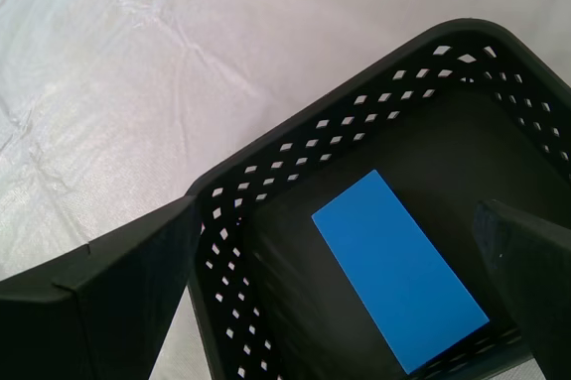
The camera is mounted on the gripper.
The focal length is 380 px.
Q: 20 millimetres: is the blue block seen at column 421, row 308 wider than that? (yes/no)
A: Yes.
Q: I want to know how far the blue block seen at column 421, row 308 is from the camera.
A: 16.9 centimetres.
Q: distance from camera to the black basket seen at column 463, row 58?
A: 19.8 centimetres.
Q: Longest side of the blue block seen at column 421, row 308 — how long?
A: 8.4 centimetres.
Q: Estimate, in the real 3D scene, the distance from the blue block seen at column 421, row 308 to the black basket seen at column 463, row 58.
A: 12.5 centimetres.
